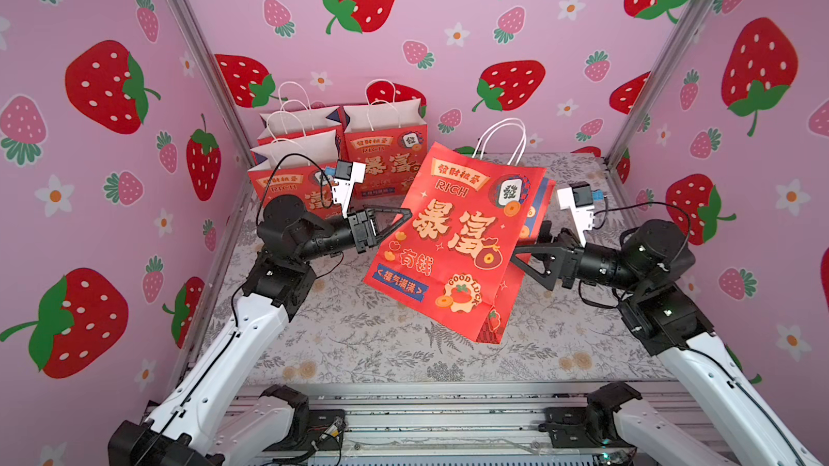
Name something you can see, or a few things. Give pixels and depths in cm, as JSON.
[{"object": "aluminium base rail frame", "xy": [462, 433], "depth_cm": 76.5}]
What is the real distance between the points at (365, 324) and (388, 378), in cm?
13.1
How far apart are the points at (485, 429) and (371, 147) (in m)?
0.687
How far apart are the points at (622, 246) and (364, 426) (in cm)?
61.2
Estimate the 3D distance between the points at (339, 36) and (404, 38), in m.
0.164
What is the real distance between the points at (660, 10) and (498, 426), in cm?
102.3
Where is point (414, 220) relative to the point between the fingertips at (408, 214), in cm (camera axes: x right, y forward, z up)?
0.9, -0.1, -0.9
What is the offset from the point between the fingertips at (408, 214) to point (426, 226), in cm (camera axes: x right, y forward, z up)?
3.0, -1.6, -1.9
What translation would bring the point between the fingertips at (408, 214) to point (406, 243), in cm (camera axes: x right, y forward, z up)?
-0.4, -1.7, -4.6
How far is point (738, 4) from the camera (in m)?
0.794
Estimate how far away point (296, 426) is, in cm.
66.4
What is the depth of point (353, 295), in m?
0.940
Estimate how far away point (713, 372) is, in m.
0.451
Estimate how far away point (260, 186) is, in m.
0.878
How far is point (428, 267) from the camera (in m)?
0.571
